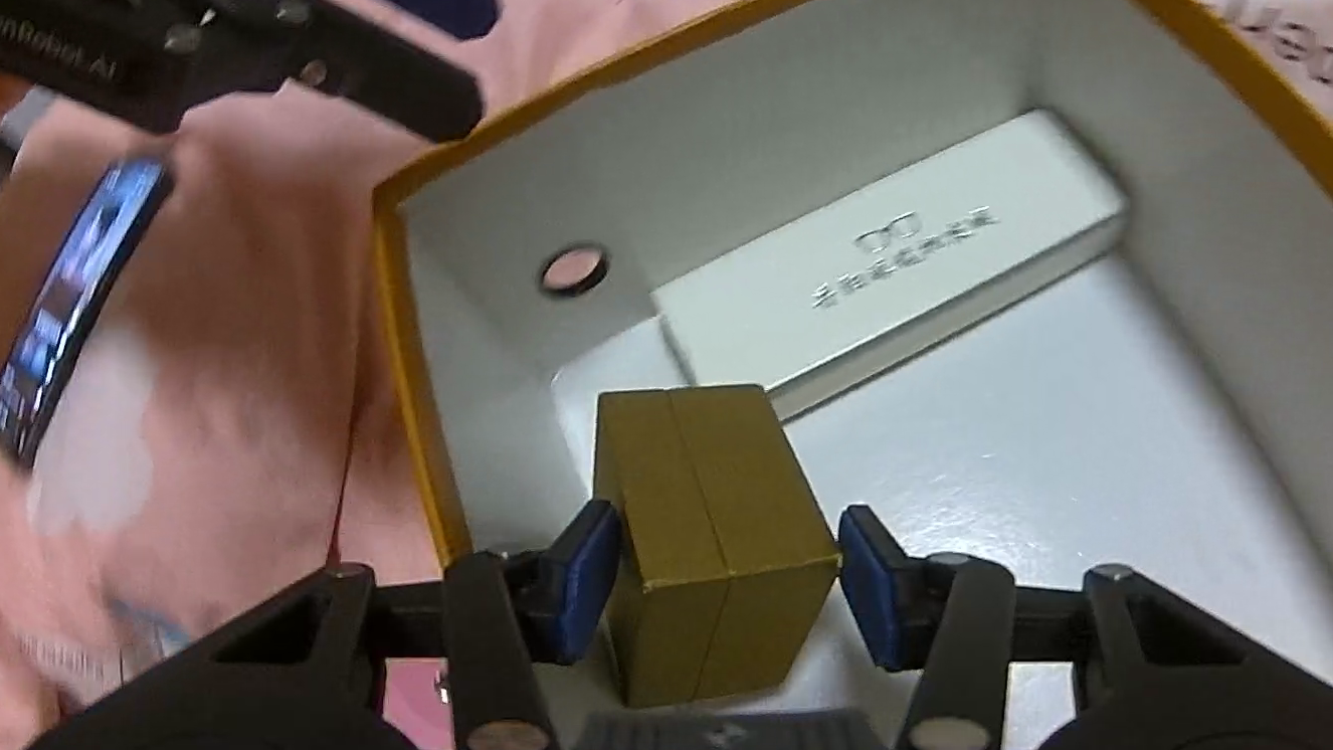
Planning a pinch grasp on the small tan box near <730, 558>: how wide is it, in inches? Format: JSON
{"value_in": 1.5}
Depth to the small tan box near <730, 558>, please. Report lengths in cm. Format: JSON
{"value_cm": 13.2}
